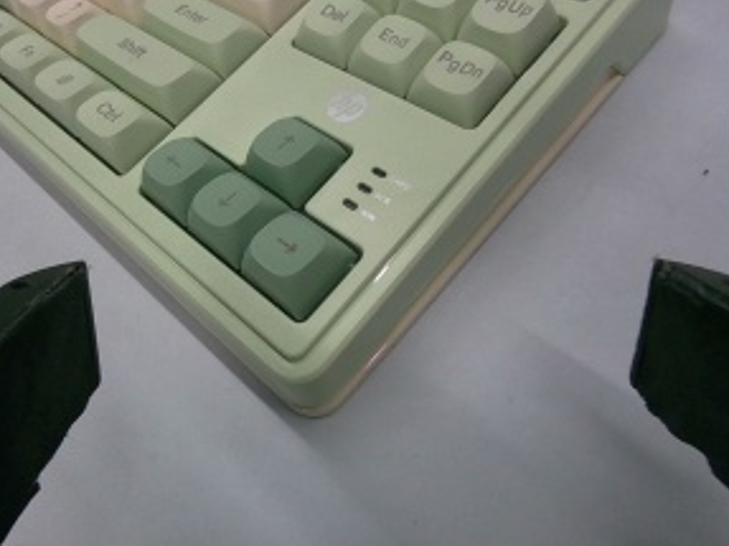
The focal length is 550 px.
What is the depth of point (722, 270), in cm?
12.0
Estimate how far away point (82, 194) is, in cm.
14.1
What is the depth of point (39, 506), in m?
0.121
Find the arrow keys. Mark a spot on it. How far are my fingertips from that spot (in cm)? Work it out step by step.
Where the fingertips would meet: at (355, 273), depth ≈ 11.2 cm
Arrow keys: at (240, 209), depth ≈ 11.7 cm
Ahead = object depth − fingertip depth = 11.7 − 11.2 = 0.5 cm
Right of the fingertips ≈ -2.4 cm
Down from the fingertips ≈ -1.3 cm
Distance = √(ahead² + right² + down²) = √(0.5² + (-2.4)² + (-1.3)²) = 2.8 cm
